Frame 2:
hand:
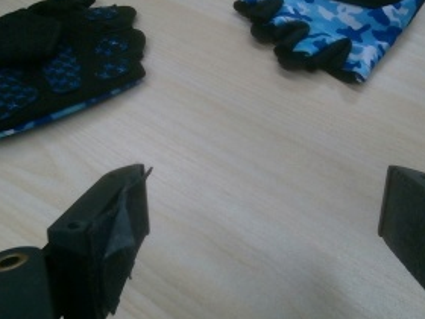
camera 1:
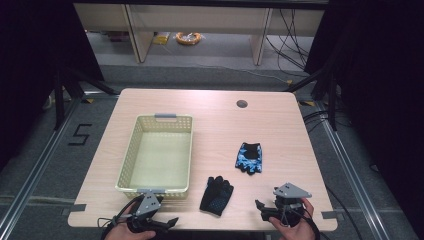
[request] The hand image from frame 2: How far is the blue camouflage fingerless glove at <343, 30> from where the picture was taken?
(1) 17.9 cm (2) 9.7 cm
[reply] 1
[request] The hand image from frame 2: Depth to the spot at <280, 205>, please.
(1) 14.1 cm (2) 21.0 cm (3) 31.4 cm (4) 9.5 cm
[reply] 1
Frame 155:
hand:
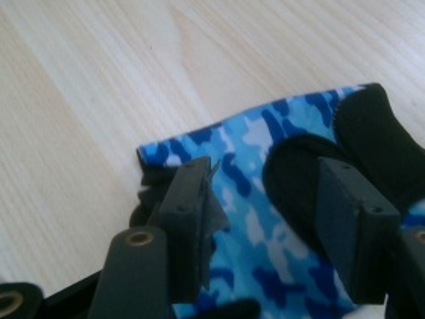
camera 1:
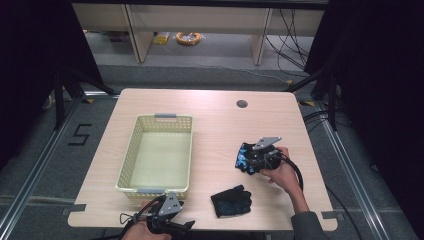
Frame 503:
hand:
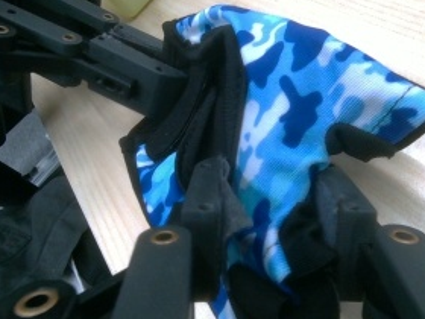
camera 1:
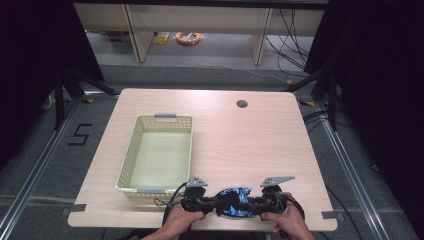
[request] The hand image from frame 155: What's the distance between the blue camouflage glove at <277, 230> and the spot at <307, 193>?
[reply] 1.7 cm.
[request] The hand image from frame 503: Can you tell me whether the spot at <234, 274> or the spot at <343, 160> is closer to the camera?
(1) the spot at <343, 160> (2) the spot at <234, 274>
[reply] 2
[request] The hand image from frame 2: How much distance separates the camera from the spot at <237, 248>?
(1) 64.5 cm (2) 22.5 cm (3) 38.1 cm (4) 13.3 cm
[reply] 4
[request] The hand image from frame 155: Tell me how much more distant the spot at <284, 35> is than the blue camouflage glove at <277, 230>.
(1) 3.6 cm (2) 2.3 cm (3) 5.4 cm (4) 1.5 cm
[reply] 3
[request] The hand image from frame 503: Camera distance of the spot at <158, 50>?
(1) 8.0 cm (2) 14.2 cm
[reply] 2
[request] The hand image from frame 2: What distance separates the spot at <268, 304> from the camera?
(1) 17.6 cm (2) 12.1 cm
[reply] 2
